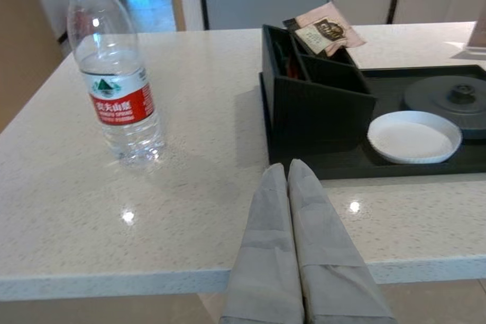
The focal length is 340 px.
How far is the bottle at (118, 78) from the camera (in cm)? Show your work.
Actual size ≈ 5.3 cm
Edges: (86, 88), (145, 71)
Size in the image = √((145 - 86)² + (88 - 71)²) = 61 px
Distance from the camera = focal length × actual size / size in the image = 340 × 5.3 / 61 = 29.5 cm
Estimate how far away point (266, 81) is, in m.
0.439
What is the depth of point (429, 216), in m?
0.340
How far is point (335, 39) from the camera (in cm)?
47.4
